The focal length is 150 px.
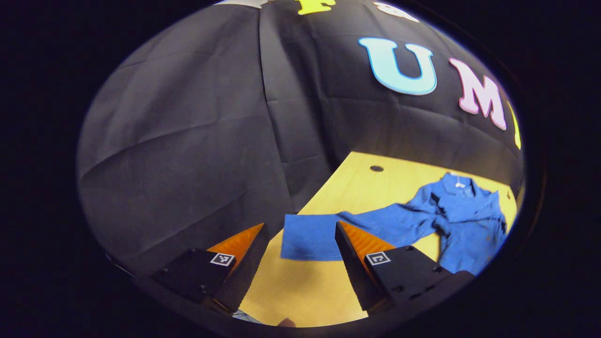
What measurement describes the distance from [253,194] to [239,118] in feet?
1.25

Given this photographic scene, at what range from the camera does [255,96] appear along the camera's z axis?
0.55 m

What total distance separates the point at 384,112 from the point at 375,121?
5.9 centimetres

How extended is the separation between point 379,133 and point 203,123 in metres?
0.69

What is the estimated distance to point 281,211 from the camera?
31.54 inches

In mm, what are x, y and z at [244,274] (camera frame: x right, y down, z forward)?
(-38, 78, 75)

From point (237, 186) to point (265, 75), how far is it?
22.43 inches

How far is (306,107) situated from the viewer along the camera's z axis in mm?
626

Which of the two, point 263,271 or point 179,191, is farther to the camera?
point 179,191

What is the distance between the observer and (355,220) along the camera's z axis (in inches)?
11.70

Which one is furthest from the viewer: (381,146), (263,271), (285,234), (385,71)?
(381,146)

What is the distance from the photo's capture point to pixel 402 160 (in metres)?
0.55

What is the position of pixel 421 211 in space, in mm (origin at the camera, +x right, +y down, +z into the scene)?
(314, 112, 285)

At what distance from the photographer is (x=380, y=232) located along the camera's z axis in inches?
10.37

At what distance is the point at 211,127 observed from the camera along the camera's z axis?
1.526 feet

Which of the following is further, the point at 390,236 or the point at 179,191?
the point at 179,191

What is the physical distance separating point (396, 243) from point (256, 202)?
0.60 metres

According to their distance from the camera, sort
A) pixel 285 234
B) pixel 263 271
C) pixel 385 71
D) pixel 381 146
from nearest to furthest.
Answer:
pixel 263 271
pixel 285 234
pixel 385 71
pixel 381 146

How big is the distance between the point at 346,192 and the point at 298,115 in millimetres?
450

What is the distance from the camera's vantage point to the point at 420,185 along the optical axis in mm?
393

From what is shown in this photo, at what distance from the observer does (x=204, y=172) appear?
0.48 metres

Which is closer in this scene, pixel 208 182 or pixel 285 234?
pixel 285 234

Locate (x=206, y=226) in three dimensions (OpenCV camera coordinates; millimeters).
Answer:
(-394, 252, 504)
